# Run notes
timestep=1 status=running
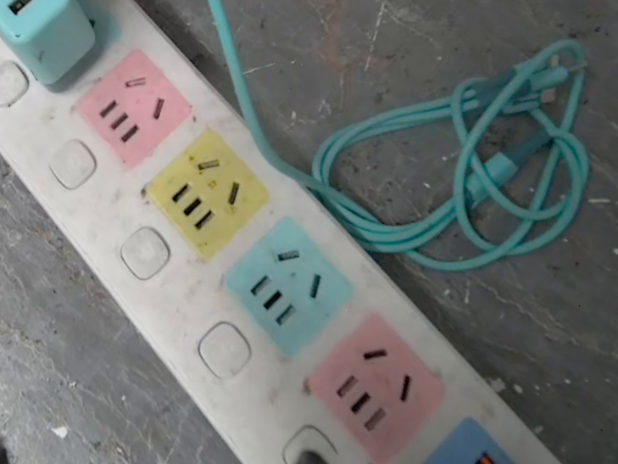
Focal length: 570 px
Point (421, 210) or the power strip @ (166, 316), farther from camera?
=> Point (421, 210) is further away.
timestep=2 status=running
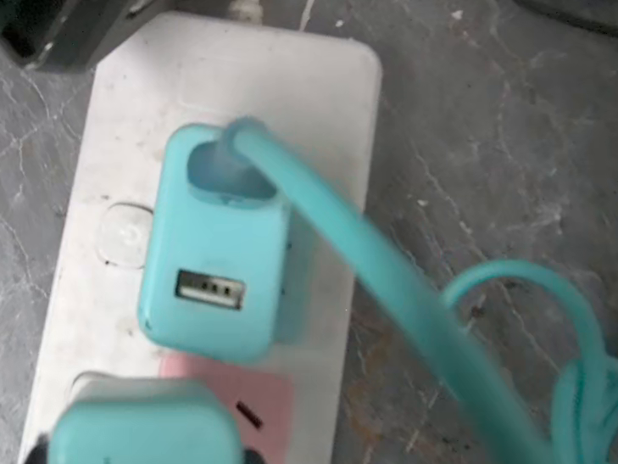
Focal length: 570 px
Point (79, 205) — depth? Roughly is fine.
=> 14 cm.
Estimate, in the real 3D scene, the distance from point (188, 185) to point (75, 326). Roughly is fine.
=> The distance is about 5 cm.
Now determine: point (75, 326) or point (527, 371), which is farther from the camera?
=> Point (527, 371) is more distant.
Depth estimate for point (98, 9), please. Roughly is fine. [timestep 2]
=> Roughly 10 cm from the viewpoint.
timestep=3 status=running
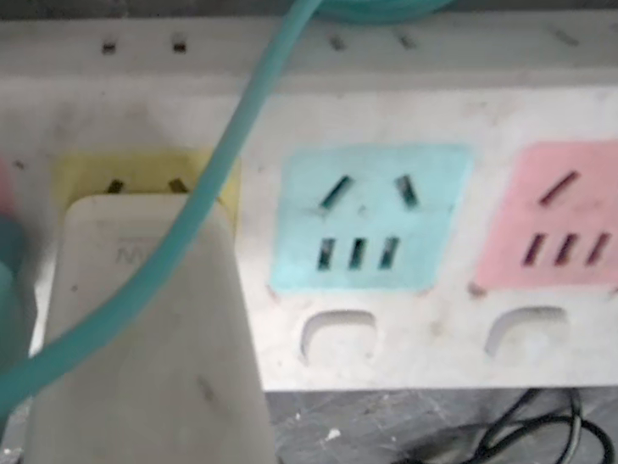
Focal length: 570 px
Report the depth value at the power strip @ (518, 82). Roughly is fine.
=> Somewhere near 11 cm.
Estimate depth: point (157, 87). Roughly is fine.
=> I'd say 9 cm.
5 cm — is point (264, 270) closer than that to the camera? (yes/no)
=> no
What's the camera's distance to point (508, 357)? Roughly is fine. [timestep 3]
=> 15 cm from the camera.
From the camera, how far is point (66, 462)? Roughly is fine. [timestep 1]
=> The depth is 22 cm.
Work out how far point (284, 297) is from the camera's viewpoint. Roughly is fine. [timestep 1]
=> Depth: 21 cm.
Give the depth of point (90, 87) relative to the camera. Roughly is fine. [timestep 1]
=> Looks like 20 cm.
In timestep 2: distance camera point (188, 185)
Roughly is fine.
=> 12 cm.
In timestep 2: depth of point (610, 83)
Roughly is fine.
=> That's 21 cm.
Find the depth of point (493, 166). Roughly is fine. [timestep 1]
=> It's about 25 cm away.
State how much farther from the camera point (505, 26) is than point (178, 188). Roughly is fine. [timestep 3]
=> 2 cm, approximately.
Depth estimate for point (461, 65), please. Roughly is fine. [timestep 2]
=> Around 20 cm.
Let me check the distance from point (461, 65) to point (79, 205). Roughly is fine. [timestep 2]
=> Around 13 cm, point to point.
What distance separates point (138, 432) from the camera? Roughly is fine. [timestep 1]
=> I'd estimate 22 cm.
